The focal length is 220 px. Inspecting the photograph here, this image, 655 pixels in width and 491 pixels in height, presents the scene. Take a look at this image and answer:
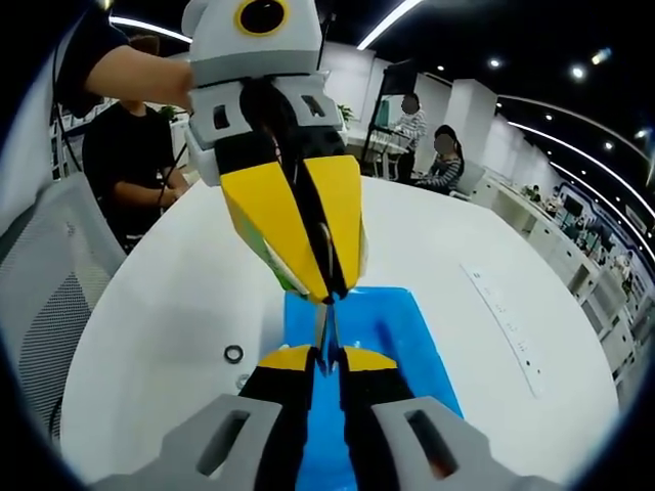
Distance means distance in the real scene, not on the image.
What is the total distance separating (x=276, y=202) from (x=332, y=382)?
168mm

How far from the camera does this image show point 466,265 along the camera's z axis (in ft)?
1.213

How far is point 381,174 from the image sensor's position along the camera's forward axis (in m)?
2.215

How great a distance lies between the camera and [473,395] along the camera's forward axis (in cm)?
15.8

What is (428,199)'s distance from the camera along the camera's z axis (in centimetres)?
65.1

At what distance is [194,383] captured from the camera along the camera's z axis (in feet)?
0.440

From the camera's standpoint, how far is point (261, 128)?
78mm

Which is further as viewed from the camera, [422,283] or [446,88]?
[446,88]

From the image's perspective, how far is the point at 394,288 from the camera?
0.670 feet

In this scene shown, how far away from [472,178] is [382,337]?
2181 millimetres

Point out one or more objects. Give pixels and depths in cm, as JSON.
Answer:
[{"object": "container", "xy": [384, 328], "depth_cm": 21.9}]

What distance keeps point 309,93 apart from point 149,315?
0.255 meters

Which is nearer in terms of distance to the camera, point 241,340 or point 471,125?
point 241,340

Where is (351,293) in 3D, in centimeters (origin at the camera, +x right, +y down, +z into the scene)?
(2.1, 4.0, 19.5)

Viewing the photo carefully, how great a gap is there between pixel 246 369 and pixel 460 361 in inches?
9.15

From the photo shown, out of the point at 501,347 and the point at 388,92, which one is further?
the point at 388,92

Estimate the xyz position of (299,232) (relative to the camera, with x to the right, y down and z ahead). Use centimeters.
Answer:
(-0.9, -0.5, 6.2)

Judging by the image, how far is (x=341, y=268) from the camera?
64mm
